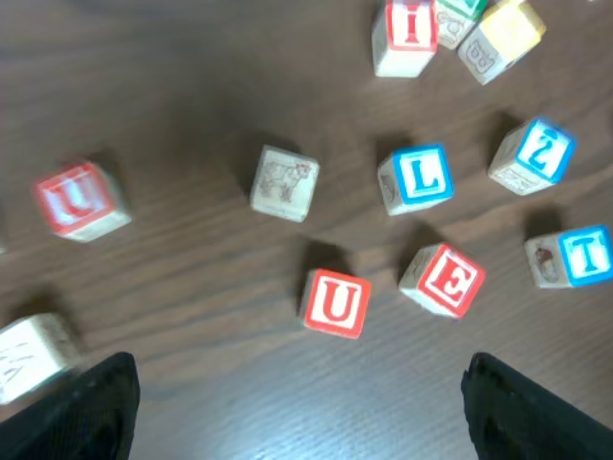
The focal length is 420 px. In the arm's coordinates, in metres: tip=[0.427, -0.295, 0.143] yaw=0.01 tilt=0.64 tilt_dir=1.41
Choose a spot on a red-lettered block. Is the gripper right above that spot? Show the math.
Red-lettered block: at (336, 294)
Where the gripper would land: (263, 332)
Offset right in the picture: about 0.035 m
Offset up in the picture: about 0.022 m
Picture right, in the arm's axes = (cos(yaw), sin(yaw)) = (cos(0.01), sin(0.01)) = (1.000, 0.010)
Picture up, in the arm's axes = (-sin(yaw), cos(yaw)) = (-0.010, 1.000)
Move = offset right * picture right + offset up * picture up = 0.035 * (1.000, 0.010) + 0.022 * (-0.010, 1.000) = (0.035, 0.022) m
Goal = tip + move = (0.427, -0.295) + (0.035, 0.022) = (0.462, -0.273) m
Distance to move = sqrt(0.035^2 + 0.022^2) = 0.041 m
Lined up (within 0.02 m)? 0.041 >= 0.02, so no
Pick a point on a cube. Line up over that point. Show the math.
Cube: at (415, 180)
Where the gripper would land: (263, 332)
Offset right in the picture: about 0.080 m
Offset up in the picture: about 0.084 m
Picture right, in the arm's axes = (cos(yaw), sin(yaw)) = (cos(0.01), sin(0.01)) = (1.000, 0.010)
Picture up, in the arm's axes = (-sin(yaw), cos(yaw)) = (-0.010, 1.000)
Move = offset right * picture right + offset up * picture up = 0.080 * (1.000, 0.010) + 0.084 * (-0.010, 1.000) = (0.079, 0.085) m
Goal = tip + move = (0.427, -0.295) + (0.079, 0.085) = (0.506, -0.210) m
Distance to move = sqrt(0.079^2 + 0.085^2) = 0.116 m
Lined up already (within 0.02 m)? 0.116 >= 0.02, so no
